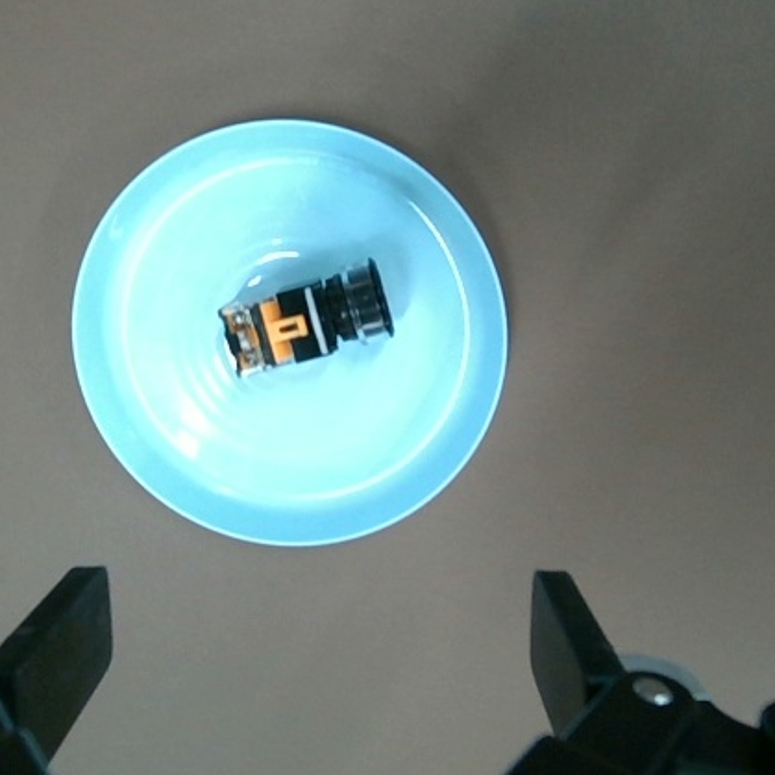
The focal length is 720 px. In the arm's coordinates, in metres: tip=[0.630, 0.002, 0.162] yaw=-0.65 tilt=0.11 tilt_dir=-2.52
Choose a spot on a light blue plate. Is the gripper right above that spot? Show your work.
Light blue plate: pixel (324, 450)
Where the gripper would land: (353, 408)
Error right in the picture ~ -0.014 m
Error up in the picture ~ -0.019 m
Picture right, in the arm's axes = (cos(yaw), sin(yaw)) = (cos(-0.65), sin(-0.65)) = (0.796, -0.605)
Picture up, in the arm's axes = (-sin(yaw), cos(yaw)) = (0.605, 0.796)
Move = error right * picture right + error up * picture up = -0.014 * (0.796, -0.605) + (-0.019) * (0.605, 0.796) = (-0.023, -0.007) m
Target = tip + move = (0.630, 0.002) + (-0.023, -0.007) = (0.607, -0.005) m
Distance to move = sqrt((-0.023)**2 + (-0.007)**2) = 0.024 m
Lined up (within 0.02 m)? 0.024 >= 0.02, so no
